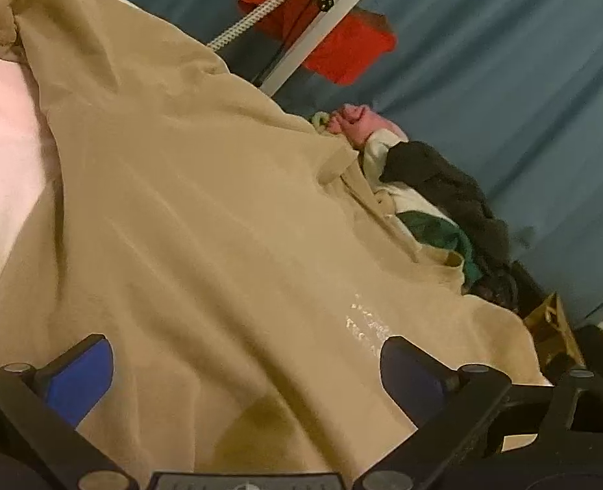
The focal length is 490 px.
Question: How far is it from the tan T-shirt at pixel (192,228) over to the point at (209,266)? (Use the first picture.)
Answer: It's about 26 mm.

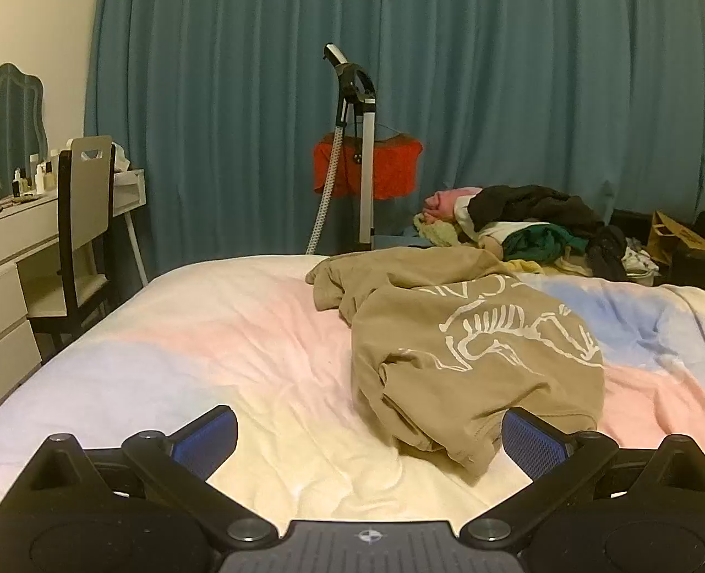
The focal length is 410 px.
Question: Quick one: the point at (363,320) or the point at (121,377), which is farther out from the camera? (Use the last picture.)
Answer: The more distant is the point at (363,320).

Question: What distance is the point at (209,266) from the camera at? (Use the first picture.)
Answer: The depth is 223 mm.

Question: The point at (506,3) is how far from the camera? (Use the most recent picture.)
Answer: It's roughly 1229 mm from the lens.

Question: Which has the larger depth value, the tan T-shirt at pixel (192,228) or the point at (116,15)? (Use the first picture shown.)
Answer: The point at (116,15) lies farther out.

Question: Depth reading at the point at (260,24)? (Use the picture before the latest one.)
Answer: I'd estimate 1028 mm.

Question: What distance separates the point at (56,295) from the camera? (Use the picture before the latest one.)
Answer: About 149 mm.

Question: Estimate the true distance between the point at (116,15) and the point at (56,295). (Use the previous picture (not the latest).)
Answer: 236 mm

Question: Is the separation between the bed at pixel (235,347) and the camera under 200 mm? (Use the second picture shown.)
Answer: no

